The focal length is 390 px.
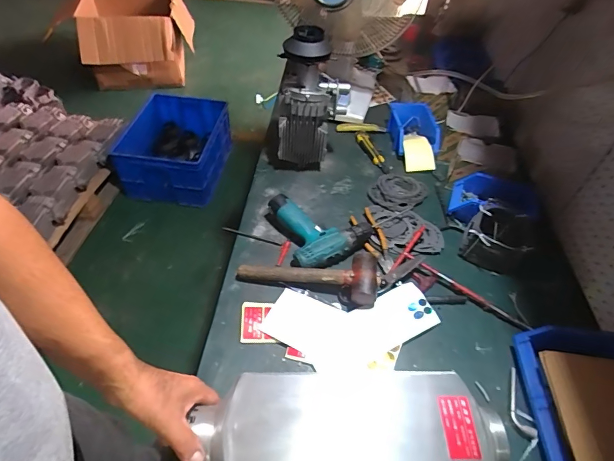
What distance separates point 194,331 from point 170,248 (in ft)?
1.348

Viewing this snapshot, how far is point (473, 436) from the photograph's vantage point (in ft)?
1.445

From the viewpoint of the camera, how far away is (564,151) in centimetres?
96.6

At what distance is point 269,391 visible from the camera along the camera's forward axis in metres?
0.463

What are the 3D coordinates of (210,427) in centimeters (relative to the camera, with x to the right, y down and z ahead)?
(-11.6, 23.6, 46.9)

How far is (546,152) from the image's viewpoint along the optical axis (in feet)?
3.366

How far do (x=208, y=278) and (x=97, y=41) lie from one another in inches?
65.46

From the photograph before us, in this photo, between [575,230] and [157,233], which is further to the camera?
[157,233]

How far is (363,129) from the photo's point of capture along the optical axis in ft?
3.827

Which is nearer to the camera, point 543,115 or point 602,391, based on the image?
point 602,391

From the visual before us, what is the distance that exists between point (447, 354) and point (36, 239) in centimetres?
66.2

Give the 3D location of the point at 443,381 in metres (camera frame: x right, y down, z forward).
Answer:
(0.166, 0.184, 0.476)

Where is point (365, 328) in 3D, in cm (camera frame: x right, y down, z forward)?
(10.9, 18.1, 72.3)

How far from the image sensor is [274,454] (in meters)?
0.416

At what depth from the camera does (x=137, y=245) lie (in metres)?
1.756

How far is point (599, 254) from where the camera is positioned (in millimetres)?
783

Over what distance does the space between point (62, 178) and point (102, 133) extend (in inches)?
12.87

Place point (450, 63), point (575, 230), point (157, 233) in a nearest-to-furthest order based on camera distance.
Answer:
point (575, 230)
point (450, 63)
point (157, 233)

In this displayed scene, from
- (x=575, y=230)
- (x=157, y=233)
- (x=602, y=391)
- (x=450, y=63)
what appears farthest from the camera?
(x=157, y=233)

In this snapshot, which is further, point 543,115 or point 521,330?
point 543,115

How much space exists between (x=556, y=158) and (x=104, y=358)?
105.7cm

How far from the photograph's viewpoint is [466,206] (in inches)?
34.86

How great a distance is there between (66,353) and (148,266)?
1363mm
